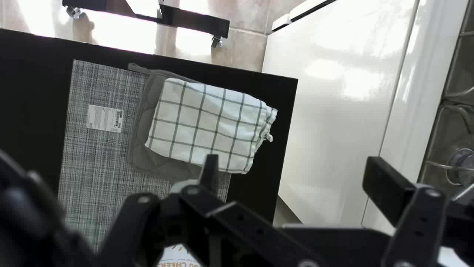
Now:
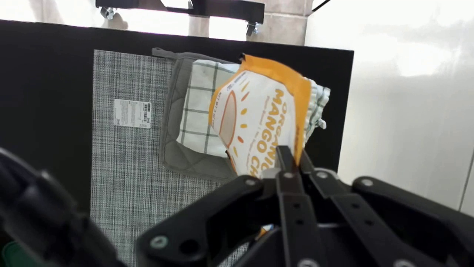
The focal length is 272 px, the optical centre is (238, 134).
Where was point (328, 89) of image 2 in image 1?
[275, 110]
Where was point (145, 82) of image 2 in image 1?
[119, 92]
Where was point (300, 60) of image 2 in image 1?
[255, 83]
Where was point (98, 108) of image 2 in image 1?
[73, 111]
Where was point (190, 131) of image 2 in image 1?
[158, 137]
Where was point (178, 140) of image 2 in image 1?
[146, 145]
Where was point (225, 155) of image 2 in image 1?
[186, 160]
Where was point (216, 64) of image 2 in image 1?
[184, 83]
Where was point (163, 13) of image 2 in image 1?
[131, 20]
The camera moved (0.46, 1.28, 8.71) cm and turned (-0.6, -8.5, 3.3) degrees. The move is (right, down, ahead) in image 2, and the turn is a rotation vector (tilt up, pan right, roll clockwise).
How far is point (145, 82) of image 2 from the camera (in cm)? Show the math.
Match in image 1: (119, 92)
Lens distortion: small
With the camera's turn undone = (119, 92) rotated by (0.6, 8.5, -3.3) degrees = (162, 97)
Disparity in x = 162 - 145 = 17 px
Pixels from centre = 162 - 238 = -76 px
Depth = (focal length * move right - pixels from centre * move ahead) / disparity = (272 * 0.46 - (-76) * 8.71) / 17 = (125.12 - (-661.96)) / 17 = 787.08 / 17 = 46.3 cm
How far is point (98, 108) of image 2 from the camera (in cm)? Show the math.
Match in image 1: (73, 111)
Lens distortion: small
With the camera's turn undone = (73, 111) rotated by (0.6, 8.5, -3.3) degrees = (123, 118)
Disparity in x = 123 - 98 = 25 px
Pixels from centre = 123 - 238 = -115 px
Depth = (focal length * move right - pixels from centre * move ahead) / disparity = (272 * 0.46 - (-115) * 8.71) / 25 = (125.12 - (-1001.65)) / 25 = 1126.77 / 25 = 45.1 cm
